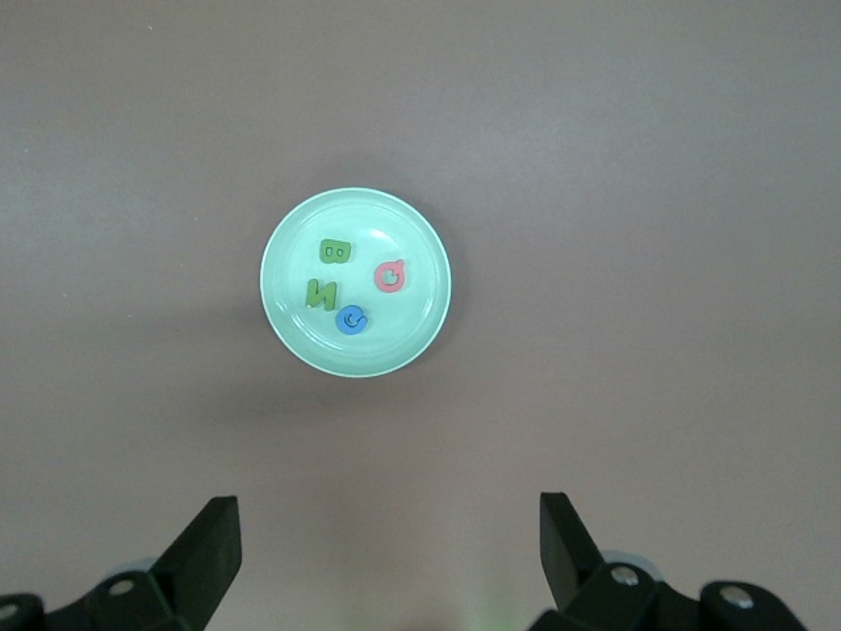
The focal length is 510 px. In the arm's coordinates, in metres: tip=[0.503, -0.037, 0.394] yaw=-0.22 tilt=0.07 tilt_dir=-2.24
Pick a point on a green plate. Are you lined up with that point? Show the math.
Green plate: at (355, 272)
Where the gripper would land: (420, 308)
Offset right in the image ≈ -0.069 m
Offset up in the image ≈ 0.038 m
Image right, in the arm's axes = (cos(yaw), sin(yaw)) = (cos(-0.22), sin(-0.22)) = (0.976, -0.218)
Image up, in the arm's axes = (-sin(yaw), cos(yaw)) = (0.218, 0.976)
Move = offset right · image right + offset up · image up = -0.069 · (0.976, -0.218) + 0.038 · (0.218, 0.976) = (-0.059, 0.052) m
New position = tip + move = (0.503, -0.037) + (-0.059, 0.052) = (0.444, 0.015) m
Distance to move = √((-0.059)² + 0.052²) = 0.079 m
Lined up (within 0.02 m)? 0.079 ≥ 0.02, so no
